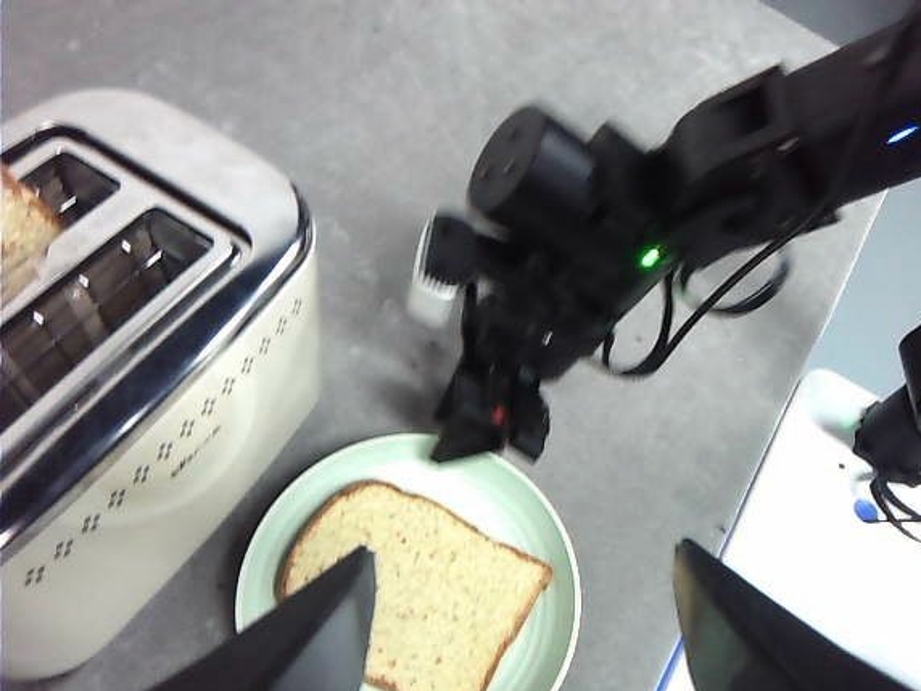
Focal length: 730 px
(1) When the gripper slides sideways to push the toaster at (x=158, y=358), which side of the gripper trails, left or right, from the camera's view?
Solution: Right
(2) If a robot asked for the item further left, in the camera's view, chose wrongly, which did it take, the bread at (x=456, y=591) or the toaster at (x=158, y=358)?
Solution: The bread
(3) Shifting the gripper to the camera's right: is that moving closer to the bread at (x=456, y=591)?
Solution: No
